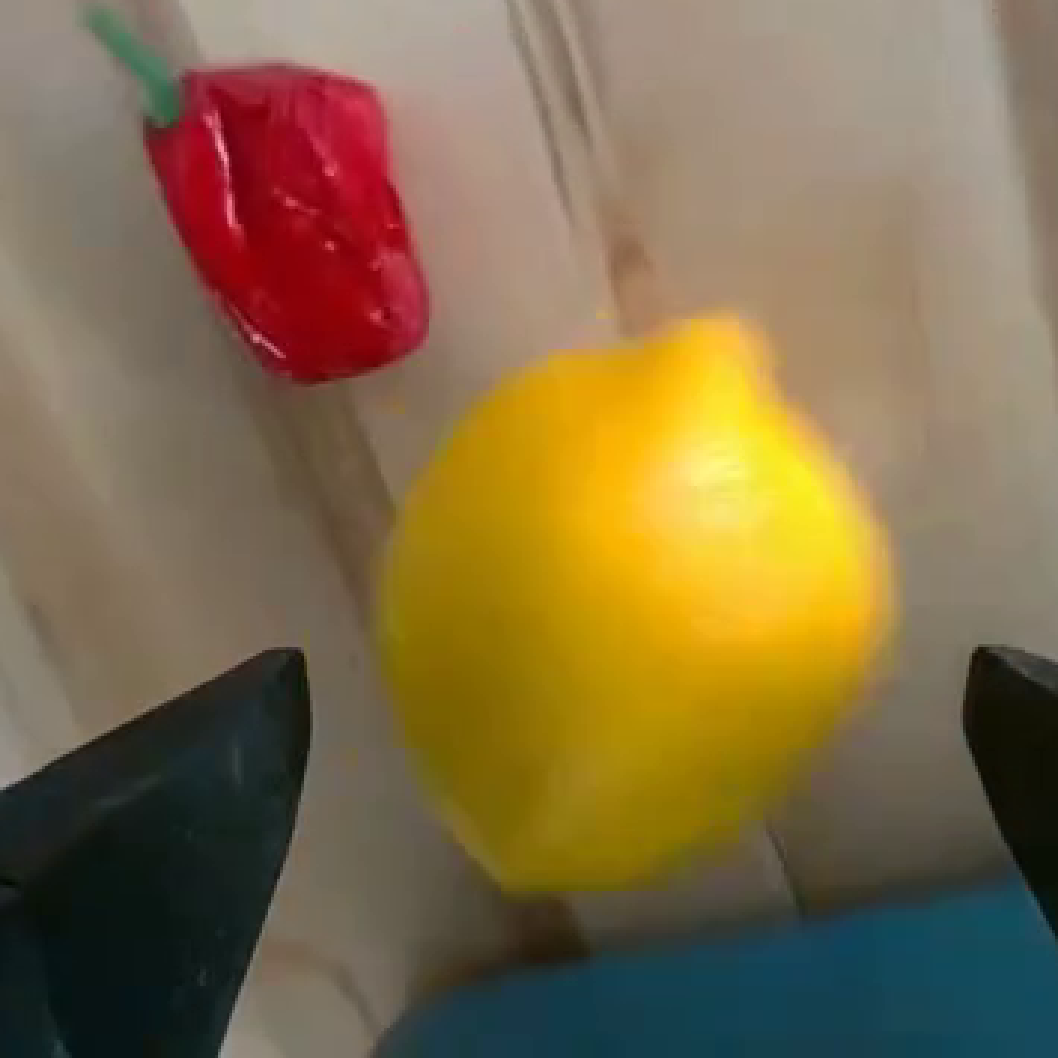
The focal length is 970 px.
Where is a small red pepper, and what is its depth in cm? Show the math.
Location: (287, 213)
Opposite edges: (171, 214), (385, 123)
Size in pixels = sqrt((385 - 171)^2 + (214 - 123)^2) = 233 px
Actual size: about 2.6 cm
Distance from the camera = focal length * actual size / size in pixels = 970 * 2.6 / 233 = 10.8 cm
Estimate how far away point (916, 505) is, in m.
0.127
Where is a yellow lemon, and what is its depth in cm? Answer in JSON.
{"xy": [633, 594], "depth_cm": 9.7}
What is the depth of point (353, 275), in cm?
10.8
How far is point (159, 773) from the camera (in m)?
0.074
